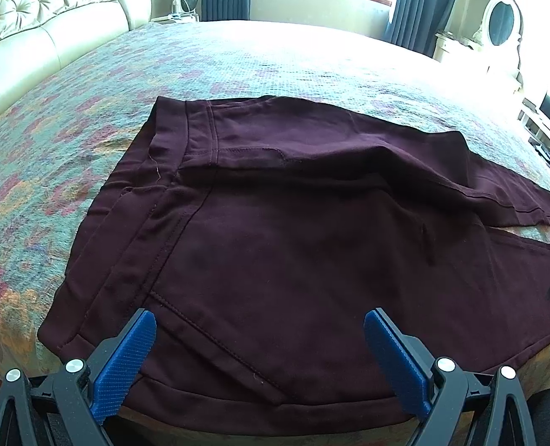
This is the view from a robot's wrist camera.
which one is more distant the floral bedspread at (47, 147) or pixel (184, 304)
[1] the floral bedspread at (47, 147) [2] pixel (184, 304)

1

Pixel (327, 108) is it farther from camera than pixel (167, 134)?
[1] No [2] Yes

2

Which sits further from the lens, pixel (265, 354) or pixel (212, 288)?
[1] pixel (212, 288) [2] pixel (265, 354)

1

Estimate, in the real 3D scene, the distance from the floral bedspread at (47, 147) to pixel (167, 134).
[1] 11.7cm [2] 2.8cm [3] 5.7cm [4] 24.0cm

4

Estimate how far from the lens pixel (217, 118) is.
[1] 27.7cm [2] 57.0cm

1

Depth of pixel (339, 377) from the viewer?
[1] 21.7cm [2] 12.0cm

2

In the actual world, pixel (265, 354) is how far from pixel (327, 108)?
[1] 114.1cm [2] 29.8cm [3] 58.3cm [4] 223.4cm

2

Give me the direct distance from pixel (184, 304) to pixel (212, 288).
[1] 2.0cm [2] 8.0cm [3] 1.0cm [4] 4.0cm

1

